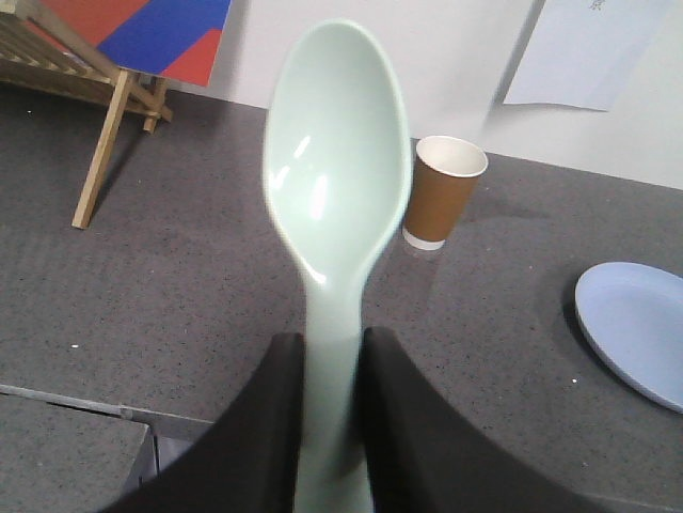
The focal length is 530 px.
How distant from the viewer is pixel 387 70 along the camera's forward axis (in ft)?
0.453

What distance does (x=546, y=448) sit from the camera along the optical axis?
0.506 meters

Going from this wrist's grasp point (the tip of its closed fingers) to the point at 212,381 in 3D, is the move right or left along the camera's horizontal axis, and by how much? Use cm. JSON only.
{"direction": "left", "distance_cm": 11.2}

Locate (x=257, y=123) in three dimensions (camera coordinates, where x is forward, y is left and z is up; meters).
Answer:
(0.875, 0.122, 0.191)

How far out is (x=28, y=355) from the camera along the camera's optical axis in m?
0.493

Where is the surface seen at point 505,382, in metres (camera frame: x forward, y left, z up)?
(0.557, -0.184, -0.152)

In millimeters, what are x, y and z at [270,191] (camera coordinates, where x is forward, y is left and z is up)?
(141, 16, 12)

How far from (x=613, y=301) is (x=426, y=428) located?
0.682 meters

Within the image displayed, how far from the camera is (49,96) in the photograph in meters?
0.831

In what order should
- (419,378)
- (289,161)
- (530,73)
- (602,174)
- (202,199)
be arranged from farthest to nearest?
1. (602,174)
2. (530,73)
3. (202,199)
4. (289,161)
5. (419,378)

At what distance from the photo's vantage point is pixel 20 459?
42.4 centimetres

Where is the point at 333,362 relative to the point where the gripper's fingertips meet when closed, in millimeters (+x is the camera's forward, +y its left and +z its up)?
(8, 0, -1)

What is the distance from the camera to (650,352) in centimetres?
61.6

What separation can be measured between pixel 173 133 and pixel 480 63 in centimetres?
49.4

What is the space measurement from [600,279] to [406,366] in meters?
0.664

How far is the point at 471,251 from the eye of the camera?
28.05 inches

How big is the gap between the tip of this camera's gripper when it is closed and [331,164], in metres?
0.054

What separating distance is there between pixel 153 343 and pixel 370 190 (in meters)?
0.443

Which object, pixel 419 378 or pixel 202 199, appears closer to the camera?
pixel 419 378

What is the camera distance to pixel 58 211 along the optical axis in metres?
0.642

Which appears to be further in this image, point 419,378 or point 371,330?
point 371,330

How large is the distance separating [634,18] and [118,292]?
77.9 centimetres

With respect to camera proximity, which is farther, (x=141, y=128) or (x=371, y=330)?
(x=141, y=128)

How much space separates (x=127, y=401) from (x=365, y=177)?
0.418 meters

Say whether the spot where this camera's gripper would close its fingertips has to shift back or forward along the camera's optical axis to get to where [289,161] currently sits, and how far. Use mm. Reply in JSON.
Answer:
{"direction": "forward", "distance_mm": 21}

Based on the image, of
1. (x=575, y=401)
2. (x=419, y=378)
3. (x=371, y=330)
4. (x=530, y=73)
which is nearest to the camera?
(x=419, y=378)

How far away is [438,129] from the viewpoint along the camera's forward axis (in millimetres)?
909
